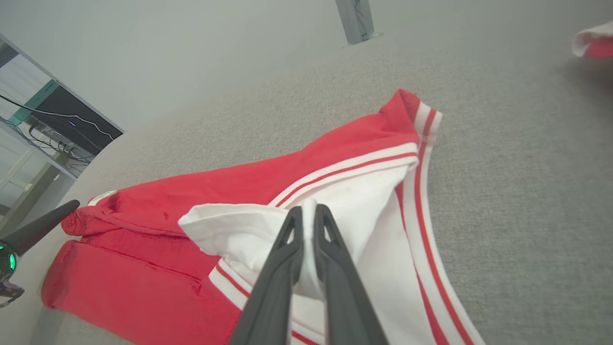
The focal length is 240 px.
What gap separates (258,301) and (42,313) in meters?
0.411

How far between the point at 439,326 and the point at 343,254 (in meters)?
0.081

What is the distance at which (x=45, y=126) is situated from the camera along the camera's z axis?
4.134 feet

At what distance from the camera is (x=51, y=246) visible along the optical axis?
354mm

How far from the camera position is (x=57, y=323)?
259 mm

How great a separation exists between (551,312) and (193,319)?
0.206m

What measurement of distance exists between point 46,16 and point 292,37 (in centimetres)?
71.5

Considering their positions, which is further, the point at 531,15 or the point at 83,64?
the point at 83,64

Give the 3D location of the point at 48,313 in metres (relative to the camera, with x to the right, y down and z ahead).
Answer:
(-0.321, 0.154, 0.276)

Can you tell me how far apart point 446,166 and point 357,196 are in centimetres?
7.6

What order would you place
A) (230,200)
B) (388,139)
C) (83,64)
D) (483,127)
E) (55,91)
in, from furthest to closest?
(55,91) → (83,64) → (230,200) → (483,127) → (388,139)

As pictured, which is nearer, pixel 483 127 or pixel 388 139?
pixel 388 139

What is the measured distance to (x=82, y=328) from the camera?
0.235 m

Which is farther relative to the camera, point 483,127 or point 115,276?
point 115,276

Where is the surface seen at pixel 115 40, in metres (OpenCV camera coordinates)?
(-0.553, -0.437, 0.665)

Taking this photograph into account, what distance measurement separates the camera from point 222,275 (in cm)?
16.6

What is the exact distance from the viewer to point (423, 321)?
0.381ft

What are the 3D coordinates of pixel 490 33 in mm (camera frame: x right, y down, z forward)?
(175, -148, 214)

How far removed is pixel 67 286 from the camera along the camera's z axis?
0.826ft

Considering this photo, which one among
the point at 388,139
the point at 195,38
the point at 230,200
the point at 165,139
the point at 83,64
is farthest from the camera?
the point at 83,64

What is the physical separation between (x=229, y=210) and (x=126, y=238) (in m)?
0.195

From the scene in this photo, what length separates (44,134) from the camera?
1338 millimetres

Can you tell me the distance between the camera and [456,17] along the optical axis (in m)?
0.258
